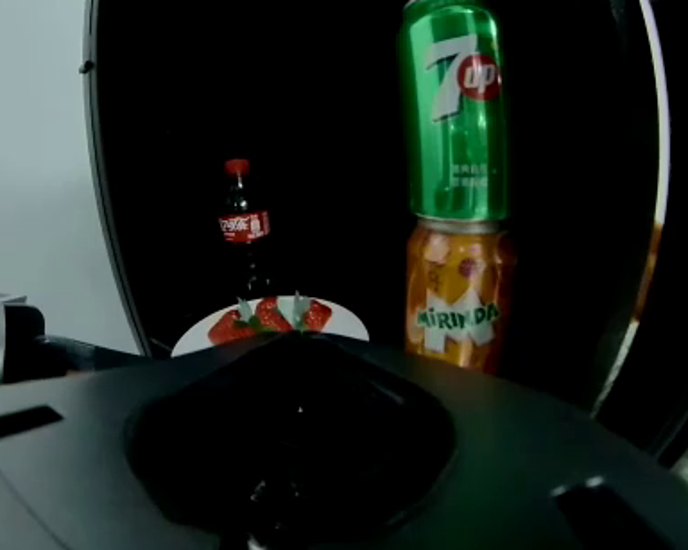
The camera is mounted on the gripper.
[INFO] green can in frame: Yes
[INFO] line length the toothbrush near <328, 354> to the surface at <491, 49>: Toothbrush not visible
[INFO] Euclidean the cola bottle near <244, 226>–the surface at <488, 303>: 23.5 centimetres
[INFO] Euclidean the orange can near <457, 289>–the surface at <470, 352>: 3.5 centimetres
